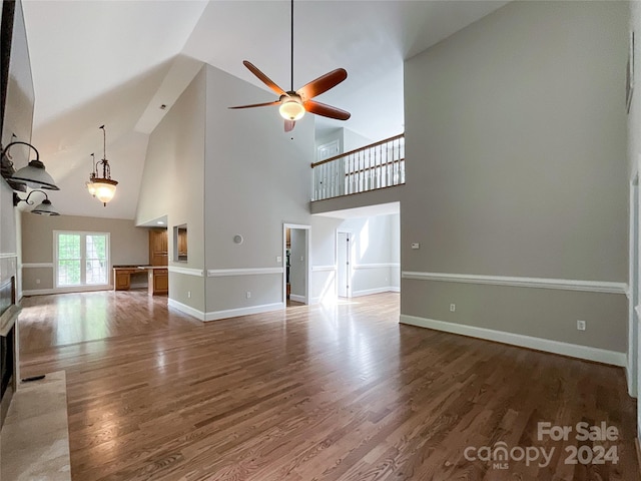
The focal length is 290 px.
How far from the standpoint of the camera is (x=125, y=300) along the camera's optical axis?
8.02 metres

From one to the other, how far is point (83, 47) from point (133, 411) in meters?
3.57

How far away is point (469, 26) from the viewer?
456 cm

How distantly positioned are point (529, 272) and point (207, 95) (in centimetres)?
611

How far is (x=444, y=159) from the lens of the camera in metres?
4.77

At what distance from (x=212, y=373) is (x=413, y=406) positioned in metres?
2.10

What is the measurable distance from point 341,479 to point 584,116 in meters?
4.68

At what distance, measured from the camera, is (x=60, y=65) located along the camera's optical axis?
9.70 feet

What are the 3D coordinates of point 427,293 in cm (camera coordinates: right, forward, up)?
(184, 496, -91)

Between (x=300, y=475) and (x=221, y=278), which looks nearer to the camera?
(x=300, y=475)

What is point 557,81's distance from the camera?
12.3ft

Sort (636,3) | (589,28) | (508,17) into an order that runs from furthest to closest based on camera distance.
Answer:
(508,17), (589,28), (636,3)

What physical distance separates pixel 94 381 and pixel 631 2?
6585 mm

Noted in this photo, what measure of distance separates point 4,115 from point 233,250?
13.8 feet

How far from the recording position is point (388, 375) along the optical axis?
3.09 metres

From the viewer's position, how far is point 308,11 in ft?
13.8

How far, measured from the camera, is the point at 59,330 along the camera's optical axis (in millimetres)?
4926

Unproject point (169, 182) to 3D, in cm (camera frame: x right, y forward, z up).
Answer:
(-371, 708, 142)

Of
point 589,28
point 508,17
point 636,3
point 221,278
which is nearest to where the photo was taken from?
point 636,3

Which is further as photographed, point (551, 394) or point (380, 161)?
point (380, 161)

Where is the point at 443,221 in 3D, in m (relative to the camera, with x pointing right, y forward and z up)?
(2.03, 4.76, 0.31)

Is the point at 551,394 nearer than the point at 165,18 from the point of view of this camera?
Yes

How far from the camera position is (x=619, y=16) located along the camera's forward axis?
3359mm
